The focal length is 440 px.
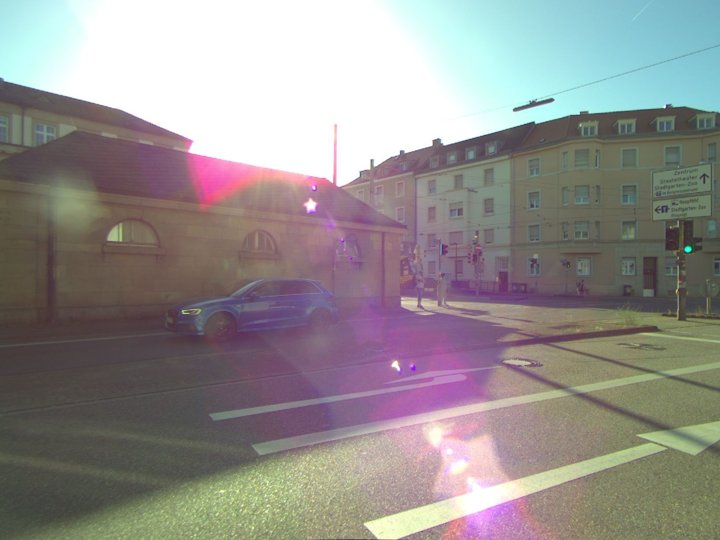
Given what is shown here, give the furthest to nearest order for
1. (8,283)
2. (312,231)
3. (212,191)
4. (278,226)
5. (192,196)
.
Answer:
1. (312,231)
2. (278,226)
3. (212,191)
4. (192,196)
5. (8,283)

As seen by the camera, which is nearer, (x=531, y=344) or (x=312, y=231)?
(x=531, y=344)

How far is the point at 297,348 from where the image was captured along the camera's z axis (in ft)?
27.4

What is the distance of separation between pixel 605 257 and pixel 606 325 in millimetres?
36766

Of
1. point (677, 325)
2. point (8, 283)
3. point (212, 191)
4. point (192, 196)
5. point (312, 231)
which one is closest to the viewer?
point (8, 283)

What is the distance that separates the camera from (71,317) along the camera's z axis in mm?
12072

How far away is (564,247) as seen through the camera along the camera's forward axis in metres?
44.0

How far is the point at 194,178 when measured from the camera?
1551 centimetres

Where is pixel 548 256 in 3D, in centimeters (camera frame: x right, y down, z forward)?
(1932, -131, 4552)

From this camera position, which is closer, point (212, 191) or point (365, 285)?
point (212, 191)

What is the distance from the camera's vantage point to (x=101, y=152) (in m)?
14.1

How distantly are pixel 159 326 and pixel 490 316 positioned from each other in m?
10.5

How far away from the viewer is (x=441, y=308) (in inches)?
743

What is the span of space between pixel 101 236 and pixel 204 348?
653cm

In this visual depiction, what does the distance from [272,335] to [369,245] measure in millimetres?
10349

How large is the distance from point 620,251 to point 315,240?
1466 inches

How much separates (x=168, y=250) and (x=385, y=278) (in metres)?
9.94

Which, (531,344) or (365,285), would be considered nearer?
(531,344)

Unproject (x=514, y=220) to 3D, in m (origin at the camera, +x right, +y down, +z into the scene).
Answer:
(16.81, -5.20, 48.26)

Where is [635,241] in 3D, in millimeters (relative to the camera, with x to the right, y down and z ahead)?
(26773, -2683, 43087)

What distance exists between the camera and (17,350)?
8.12 m

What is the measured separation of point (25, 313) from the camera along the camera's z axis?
11.4 metres

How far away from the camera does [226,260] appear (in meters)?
15.4
